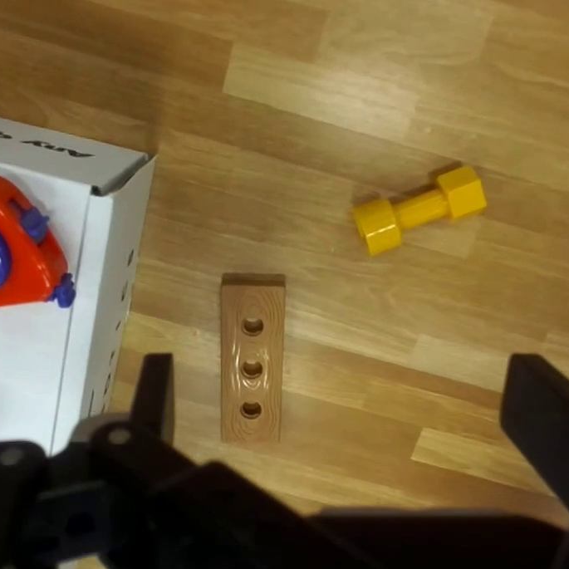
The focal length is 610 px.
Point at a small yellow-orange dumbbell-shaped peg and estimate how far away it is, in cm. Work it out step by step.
Pixel: (455, 200)
Edges: (360, 232), (481, 186)
Span in the image = sqrt((481 - 360)**2 + (232 - 186)**2) = 129 px
True span ~ 7.0 cm
Depth = focal length * true span / span in the image = 610 * 7.0 / 129 = 33.1 cm
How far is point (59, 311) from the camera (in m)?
0.28
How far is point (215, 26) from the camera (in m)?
0.34
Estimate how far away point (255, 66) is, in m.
0.34
